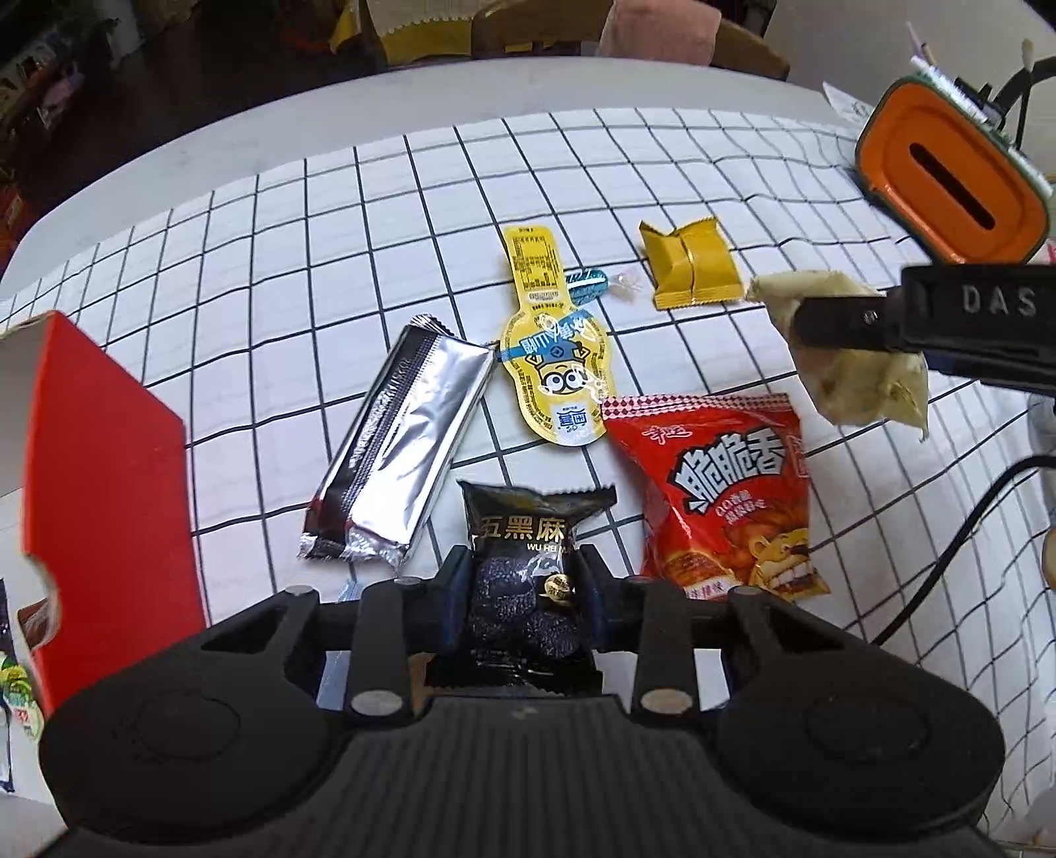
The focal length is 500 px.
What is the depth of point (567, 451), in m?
0.226
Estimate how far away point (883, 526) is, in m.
0.223
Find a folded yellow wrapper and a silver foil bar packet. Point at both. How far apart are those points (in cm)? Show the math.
Folded yellow wrapper: at (690, 264), depth ≈ 25.2 cm
Silver foil bar packet: at (396, 436), depth ≈ 20.1 cm
Gap across the image ≈ 17.4 cm
Depth gap = 25.2 - 20.1 = 5.1 cm
Total distance = √(gap across the image² + depth gap²) = √(17.4² + 5.1²) = 18.1 cm
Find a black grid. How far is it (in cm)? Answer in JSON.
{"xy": [660, 165], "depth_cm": 31.5}
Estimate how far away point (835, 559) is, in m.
0.214
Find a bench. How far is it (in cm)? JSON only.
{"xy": [264, 146], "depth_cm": 30.5}
